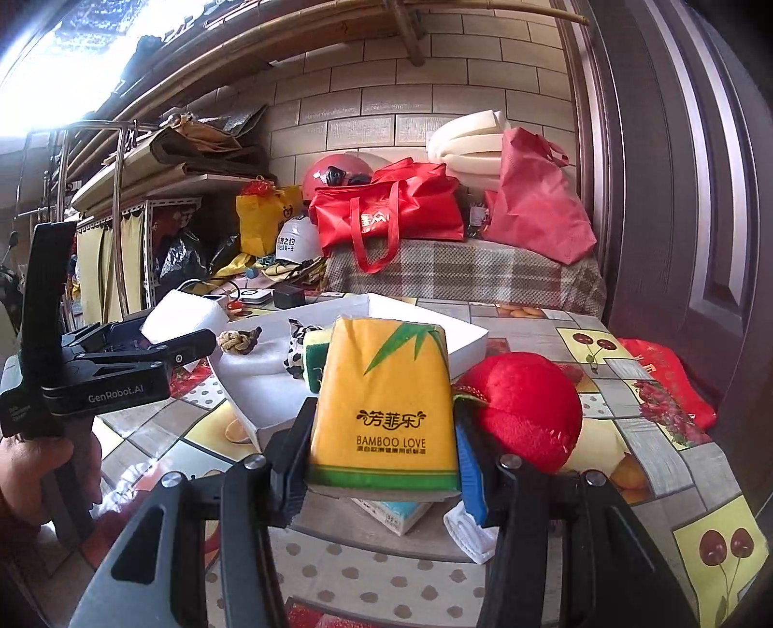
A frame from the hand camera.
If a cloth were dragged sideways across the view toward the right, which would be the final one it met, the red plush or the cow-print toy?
The red plush

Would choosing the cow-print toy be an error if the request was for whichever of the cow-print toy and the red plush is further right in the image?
Yes

